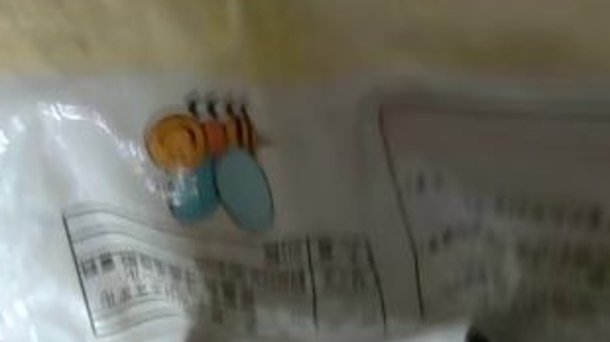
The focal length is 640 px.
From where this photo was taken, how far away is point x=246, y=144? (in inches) 4in
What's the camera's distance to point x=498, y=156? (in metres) 0.09m
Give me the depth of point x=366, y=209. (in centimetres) 9cm
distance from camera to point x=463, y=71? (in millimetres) 90mm
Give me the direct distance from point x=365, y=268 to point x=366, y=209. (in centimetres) 1cm
